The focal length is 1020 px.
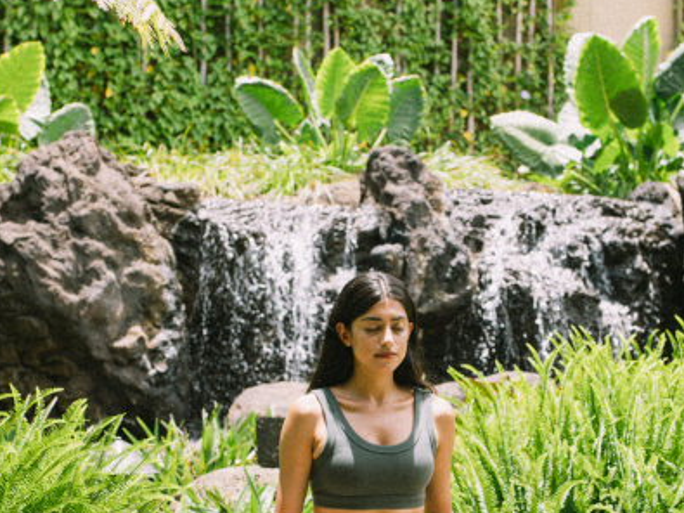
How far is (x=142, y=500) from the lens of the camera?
10.6ft

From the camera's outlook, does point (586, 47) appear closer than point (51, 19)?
Yes

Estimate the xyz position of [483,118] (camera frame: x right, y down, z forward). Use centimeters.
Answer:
(154, -147, 1114)

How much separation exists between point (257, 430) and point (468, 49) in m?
7.00

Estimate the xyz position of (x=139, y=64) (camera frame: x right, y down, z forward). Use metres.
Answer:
(-1.94, -1.82, 10.12)

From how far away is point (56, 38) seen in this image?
988cm

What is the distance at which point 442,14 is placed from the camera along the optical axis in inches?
442

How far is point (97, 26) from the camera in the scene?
1002 centimetres

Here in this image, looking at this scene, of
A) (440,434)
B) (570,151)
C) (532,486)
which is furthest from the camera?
(570,151)

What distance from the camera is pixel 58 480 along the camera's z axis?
296 cm

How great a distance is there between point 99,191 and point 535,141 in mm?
4246

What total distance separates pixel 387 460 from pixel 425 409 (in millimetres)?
220

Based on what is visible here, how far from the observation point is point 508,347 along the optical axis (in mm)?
6870

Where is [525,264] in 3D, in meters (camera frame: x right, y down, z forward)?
(1.27, 0.06, 7.03)

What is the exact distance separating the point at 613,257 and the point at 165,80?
501 cm

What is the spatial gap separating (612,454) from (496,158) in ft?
23.1

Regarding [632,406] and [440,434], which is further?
[632,406]

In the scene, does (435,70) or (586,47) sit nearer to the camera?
(586,47)

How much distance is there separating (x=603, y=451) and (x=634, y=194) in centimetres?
428

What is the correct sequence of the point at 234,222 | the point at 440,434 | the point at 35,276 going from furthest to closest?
the point at 234,222, the point at 35,276, the point at 440,434

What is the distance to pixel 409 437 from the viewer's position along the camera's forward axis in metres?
2.71

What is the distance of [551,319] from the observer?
681 centimetres

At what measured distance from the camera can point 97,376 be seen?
610 centimetres
